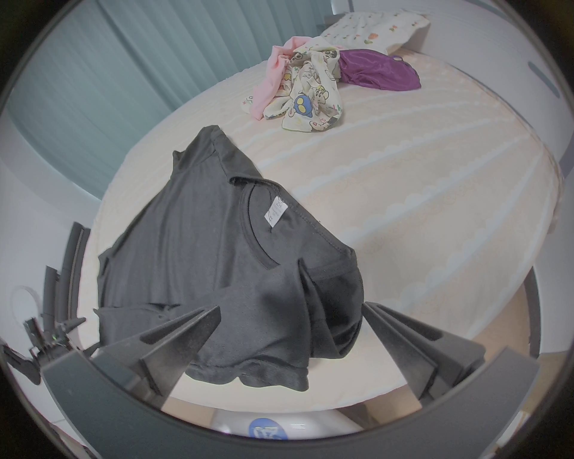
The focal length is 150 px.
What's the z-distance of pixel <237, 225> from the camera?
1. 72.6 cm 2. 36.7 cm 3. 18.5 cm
3
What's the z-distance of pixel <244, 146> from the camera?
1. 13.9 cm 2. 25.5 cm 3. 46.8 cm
2
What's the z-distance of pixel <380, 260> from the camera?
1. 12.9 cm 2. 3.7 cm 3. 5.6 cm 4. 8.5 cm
1
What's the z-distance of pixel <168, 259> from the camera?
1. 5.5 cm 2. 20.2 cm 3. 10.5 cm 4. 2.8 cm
2
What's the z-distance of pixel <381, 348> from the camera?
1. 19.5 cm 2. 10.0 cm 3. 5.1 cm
2
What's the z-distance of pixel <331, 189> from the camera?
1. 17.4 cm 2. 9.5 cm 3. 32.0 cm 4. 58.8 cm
1
